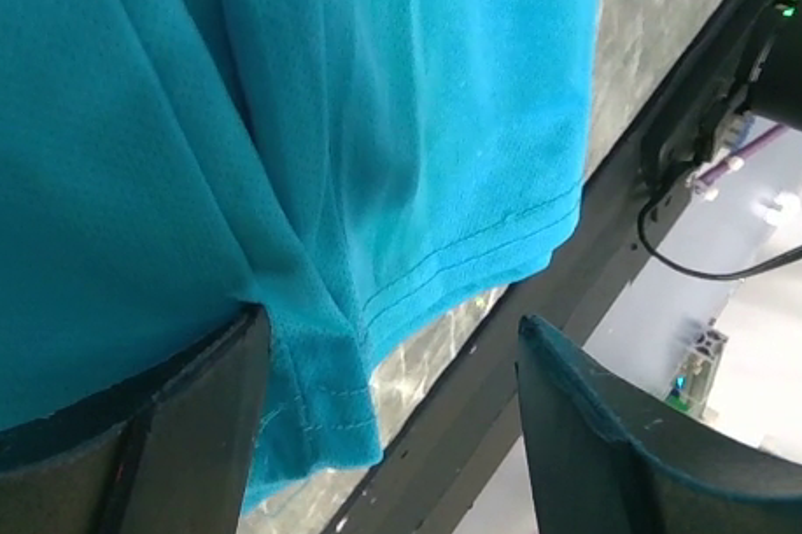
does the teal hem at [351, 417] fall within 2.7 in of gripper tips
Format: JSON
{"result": true}
